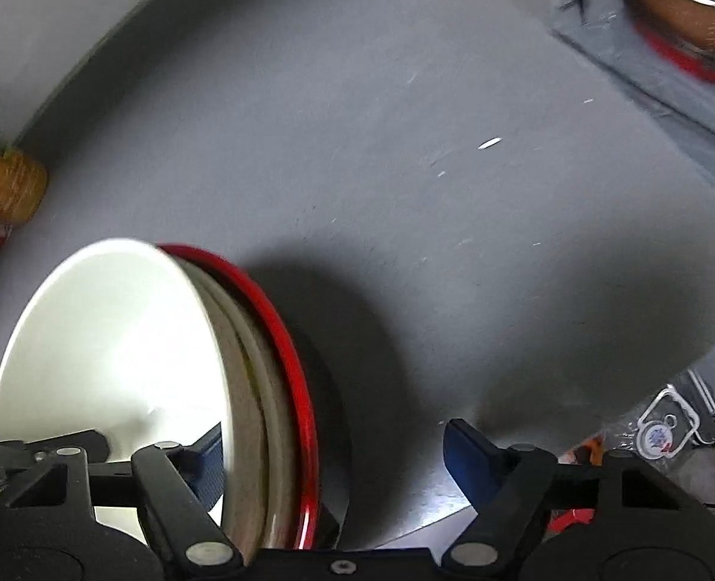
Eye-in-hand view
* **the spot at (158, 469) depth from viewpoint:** 79 mm
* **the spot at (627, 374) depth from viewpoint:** 156 mm
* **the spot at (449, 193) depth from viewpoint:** 210 mm
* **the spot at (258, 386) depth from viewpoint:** 102 mm
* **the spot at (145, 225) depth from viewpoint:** 298 mm
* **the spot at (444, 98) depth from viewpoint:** 227 mm
